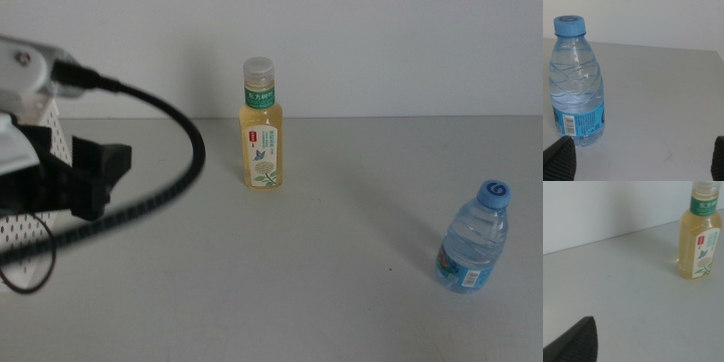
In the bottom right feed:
Query: Left of the end effector or right of it, where's the tea bottle at (x=699, y=234)?
Result: For the tea bottle at (x=699, y=234), it's right.
Query: Suppose you drive the end effector forward by 20 inches. Would you still come up short of the tea bottle at (x=699, y=234)?
Result: no
